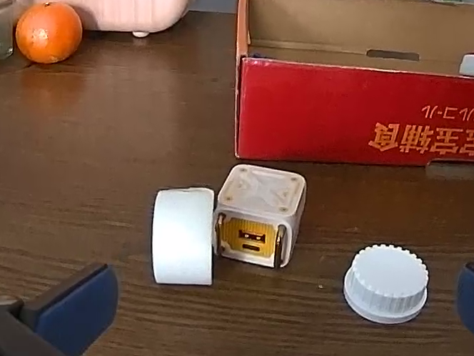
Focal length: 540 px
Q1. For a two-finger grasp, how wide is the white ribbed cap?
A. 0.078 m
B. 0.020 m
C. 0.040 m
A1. C

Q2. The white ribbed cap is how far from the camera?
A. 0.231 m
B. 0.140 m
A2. A

